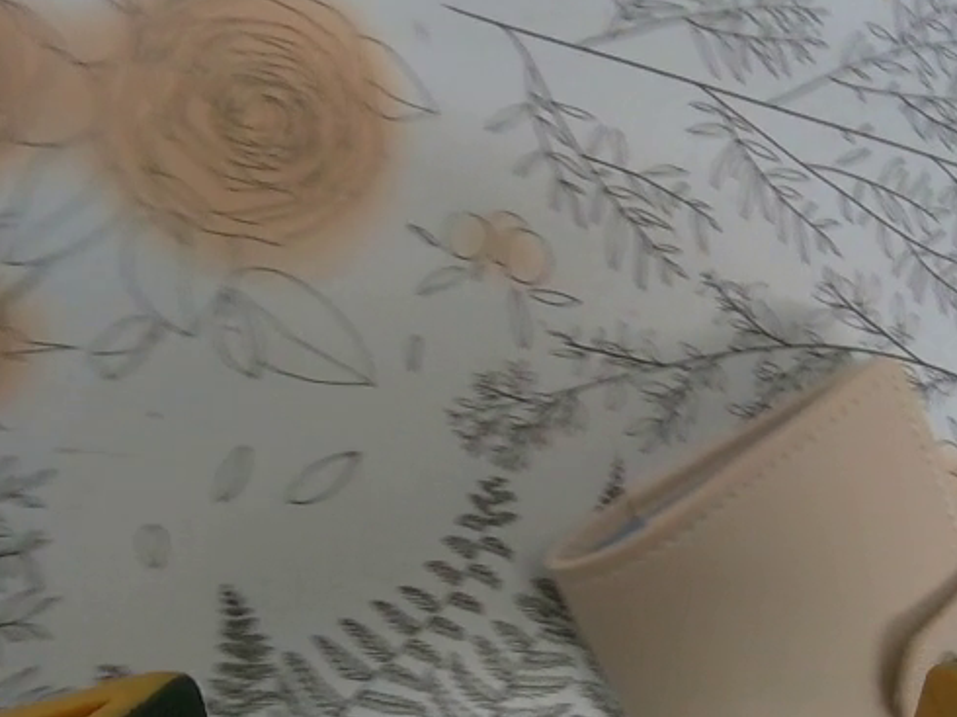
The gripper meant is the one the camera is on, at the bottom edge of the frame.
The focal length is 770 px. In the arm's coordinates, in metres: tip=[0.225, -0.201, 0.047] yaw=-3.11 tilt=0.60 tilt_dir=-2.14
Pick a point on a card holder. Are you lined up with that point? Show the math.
Card holder: pixel (786, 616)
Where the gripper would land if lowered straight down: (475, 636)
Error right in the picture ≈ 0.047 m
Error up in the picture ≈ 0.004 m
Picture right, in the arm's axes = (cos(yaw), sin(yaw)) = (cos(-3.11), sin(-3.11)) = (-1.000, -0.032)
Picture up, in the arm's axes = (-sin(yaw), cos(yaw)) = (0.032, -1.000)
Move = error right × picture right + error up × picture up = 0.047 × (-1.000, -0.032) + 0.004 × (0.032, -1.000) = (-0.047, -0.006) m
New position = tip + move = (0.225, -0.201) + (-0.047, -0.006) = (0.178, -0.207) m
Length of the move = √((-0.047)² + (-0.006)²) = 0.047 m
Lined up (within 0.02 m)? 0.047 ≥ 0.02, so no
